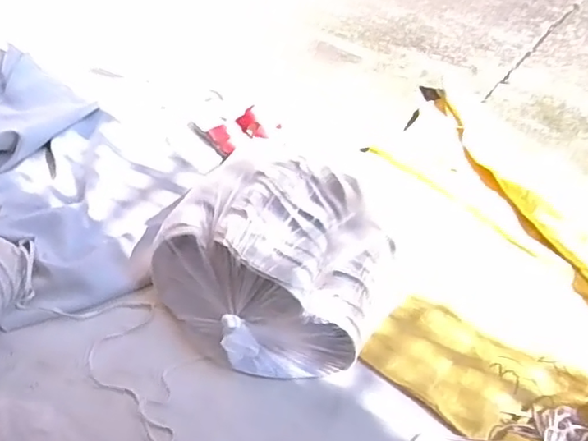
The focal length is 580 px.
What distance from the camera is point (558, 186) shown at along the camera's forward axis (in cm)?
170.5

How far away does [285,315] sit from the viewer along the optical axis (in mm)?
974

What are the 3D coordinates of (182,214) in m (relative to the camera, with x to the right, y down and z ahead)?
(-0.214, -0.011, 1.100)

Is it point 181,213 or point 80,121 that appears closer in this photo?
point 181,213

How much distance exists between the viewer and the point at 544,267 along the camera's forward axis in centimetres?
141.9

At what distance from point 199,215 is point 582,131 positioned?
4.358 feet

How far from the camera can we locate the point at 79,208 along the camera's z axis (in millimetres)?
1245

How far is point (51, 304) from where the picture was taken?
1.094 m

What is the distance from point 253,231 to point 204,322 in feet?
0.681

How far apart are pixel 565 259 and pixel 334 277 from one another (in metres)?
0.625

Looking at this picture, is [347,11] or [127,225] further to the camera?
[347,11]

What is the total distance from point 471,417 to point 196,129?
97.9 centimetres

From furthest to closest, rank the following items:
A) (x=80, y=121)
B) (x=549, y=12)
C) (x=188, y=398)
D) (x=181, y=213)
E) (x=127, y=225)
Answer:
1. (x=549, y=12)
2. (x=80, y=121)
3. (x=127, y=225)
4. (x=181, y=213)
5. (x=188, y=398)

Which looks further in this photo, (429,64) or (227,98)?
(429,64)

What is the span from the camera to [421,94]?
1890mm

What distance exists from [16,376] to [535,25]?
7.630 feet

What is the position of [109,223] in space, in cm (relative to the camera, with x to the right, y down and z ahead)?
(-42.2, 0.8, 130.3)

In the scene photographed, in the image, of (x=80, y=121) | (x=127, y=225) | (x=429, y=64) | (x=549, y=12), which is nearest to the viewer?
(x=127, y=225)

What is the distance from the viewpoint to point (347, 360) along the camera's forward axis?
1.040 m

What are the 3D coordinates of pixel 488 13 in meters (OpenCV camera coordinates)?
(0.793, -0.848, 2.467)

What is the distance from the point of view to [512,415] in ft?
3.428

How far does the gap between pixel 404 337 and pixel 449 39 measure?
144.2 cm

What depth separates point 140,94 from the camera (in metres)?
1.679
